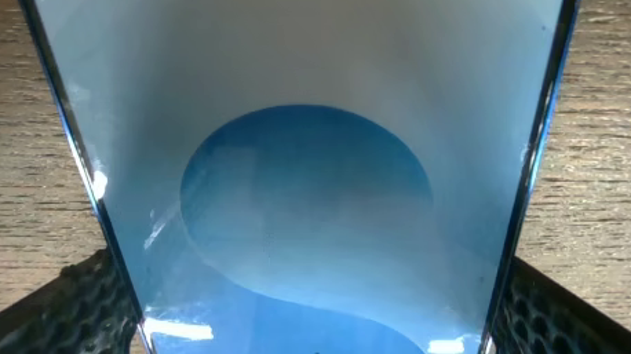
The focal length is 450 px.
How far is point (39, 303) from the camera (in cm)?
7.4
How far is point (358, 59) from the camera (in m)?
0.063
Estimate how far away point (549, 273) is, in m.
0.098
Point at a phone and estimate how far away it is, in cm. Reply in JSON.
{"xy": [303, 48], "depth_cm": 6.3}
